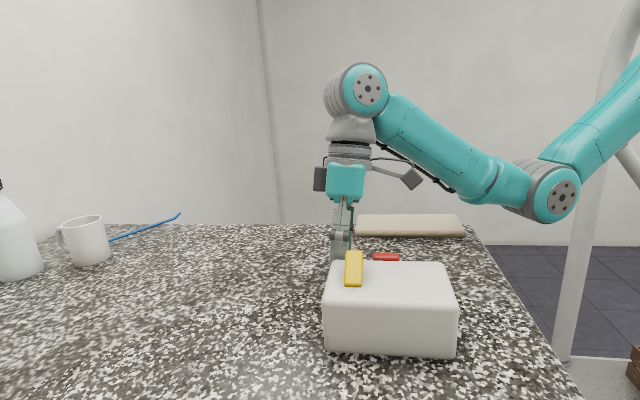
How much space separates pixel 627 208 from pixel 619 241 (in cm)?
24.5

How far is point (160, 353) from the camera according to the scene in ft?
1.380

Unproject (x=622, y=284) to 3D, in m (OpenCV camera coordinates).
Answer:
(1.746, 0.488, 1.950)

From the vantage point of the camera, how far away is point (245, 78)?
2.047 metres

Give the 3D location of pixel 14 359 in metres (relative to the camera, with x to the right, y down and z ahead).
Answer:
(-0.387, 0.202, 0.428)

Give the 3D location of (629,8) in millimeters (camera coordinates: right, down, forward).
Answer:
(724, -448, 790)

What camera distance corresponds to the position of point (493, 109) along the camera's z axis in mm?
2219

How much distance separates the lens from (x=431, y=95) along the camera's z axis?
2253mm

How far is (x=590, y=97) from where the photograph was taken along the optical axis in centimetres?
210.9

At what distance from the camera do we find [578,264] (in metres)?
1.034

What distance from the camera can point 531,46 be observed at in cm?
207.3

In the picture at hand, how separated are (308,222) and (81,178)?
6.181 ft

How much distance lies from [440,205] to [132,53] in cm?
209.9

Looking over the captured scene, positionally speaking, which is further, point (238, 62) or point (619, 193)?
point (619, 193)

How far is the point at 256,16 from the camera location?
224.5cm

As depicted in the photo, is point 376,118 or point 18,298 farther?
point 18,298

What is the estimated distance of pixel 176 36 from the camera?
135.1cm

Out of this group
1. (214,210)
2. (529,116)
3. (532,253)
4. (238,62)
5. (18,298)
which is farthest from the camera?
(532,253)

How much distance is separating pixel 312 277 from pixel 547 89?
228.9cm

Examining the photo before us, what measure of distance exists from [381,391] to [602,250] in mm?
2739

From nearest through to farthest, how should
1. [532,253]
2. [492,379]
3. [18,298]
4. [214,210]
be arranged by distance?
[492,379] < [18,298] < [214,210] < [532,253]

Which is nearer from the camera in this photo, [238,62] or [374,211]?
[238,62]

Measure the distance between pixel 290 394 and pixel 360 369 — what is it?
8.1 cm
